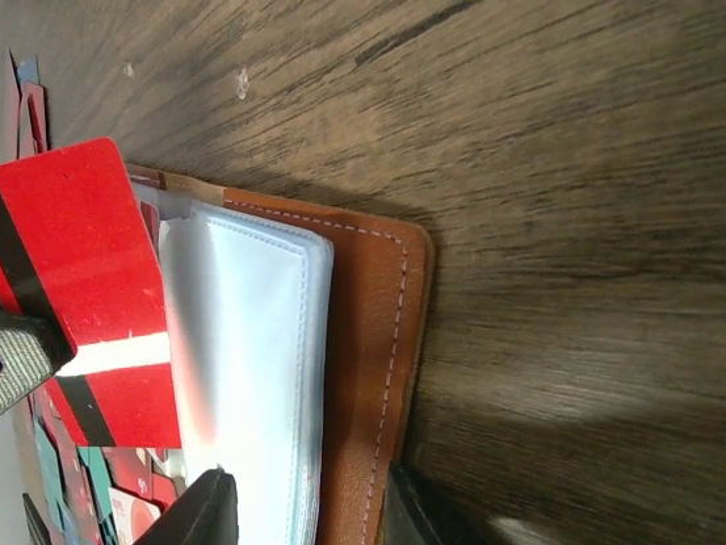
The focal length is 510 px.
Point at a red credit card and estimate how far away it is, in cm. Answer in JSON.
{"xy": [53, 222], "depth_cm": 12.8}
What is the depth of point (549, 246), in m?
0.068
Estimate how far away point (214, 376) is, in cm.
13.1
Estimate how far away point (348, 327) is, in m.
0.098
